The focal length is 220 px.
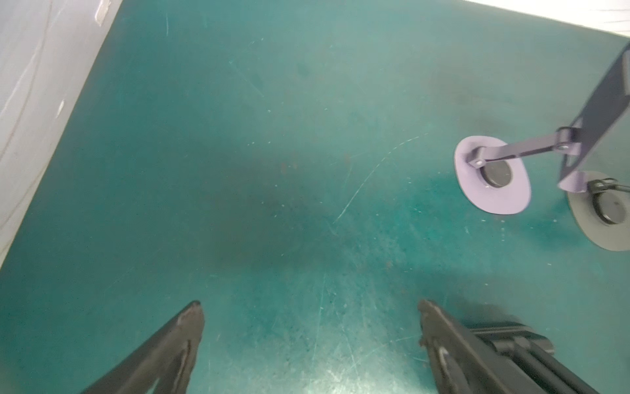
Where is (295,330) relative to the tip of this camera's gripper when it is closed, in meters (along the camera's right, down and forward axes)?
(-0.011, 0.050, 0.076)

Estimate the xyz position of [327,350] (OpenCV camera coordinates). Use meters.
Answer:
(0.013, 0.114, 0.169)

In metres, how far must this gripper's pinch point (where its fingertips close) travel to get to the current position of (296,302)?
0.09

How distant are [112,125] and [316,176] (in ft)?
0.61

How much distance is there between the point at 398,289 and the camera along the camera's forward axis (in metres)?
0.19

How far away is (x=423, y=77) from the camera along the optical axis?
0.26 m

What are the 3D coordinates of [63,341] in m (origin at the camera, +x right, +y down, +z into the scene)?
(-0.169, 0.096, 0.150)

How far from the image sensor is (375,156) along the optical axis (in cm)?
22.3

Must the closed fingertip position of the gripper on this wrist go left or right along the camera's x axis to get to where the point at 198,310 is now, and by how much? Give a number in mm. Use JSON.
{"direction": "left", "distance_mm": 46}

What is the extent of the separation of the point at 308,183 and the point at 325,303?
0.10 m

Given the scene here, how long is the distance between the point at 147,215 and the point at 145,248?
0.081 feet

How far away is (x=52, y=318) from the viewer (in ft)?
0.50

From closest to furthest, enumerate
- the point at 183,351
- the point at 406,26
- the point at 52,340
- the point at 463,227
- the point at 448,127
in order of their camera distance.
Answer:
the point at 183,351 → the point at 52,340 → the point at 463,227 → the point at 448,127 → the point at 406,26

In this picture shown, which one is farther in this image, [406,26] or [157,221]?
[406,26]

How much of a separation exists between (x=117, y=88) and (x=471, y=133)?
365 millimetres

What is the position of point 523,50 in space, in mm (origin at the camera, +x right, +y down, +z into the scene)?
(288, -177, 299)

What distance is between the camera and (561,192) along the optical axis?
24.0cm

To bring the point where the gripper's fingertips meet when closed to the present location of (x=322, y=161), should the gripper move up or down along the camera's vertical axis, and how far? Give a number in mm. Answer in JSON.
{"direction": "up", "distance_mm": 77}

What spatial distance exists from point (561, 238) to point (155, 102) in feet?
1.37

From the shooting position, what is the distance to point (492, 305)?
19.4cm

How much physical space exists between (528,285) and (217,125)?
1.056 feet

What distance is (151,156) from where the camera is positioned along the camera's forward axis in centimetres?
19.4

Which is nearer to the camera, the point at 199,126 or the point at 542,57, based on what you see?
the point at 199,126

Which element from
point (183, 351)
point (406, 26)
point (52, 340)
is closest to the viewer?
point (183, 351)

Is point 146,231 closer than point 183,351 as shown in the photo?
No

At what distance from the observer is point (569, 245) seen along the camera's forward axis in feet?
0.73

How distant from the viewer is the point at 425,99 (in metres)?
0.25
